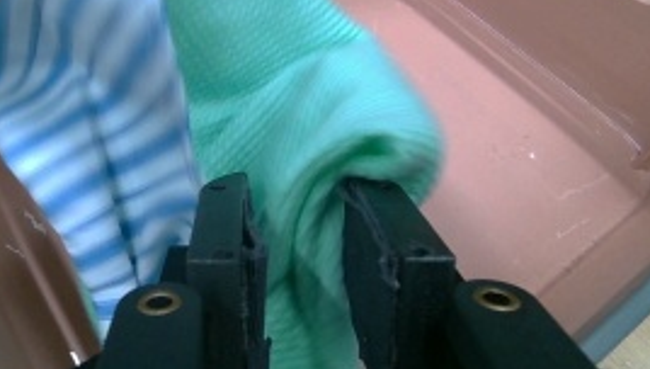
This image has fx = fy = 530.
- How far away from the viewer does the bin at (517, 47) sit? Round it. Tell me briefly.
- 26 centimeters or so.
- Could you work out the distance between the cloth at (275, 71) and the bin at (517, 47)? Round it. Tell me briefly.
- Approximately 16 centimeters.
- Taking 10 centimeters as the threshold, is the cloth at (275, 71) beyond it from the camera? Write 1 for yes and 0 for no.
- 1
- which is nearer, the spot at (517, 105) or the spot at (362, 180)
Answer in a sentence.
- Pretty sure it's the spot at (362, 180).
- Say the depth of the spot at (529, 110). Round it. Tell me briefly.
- Approximately 25 centimeters.
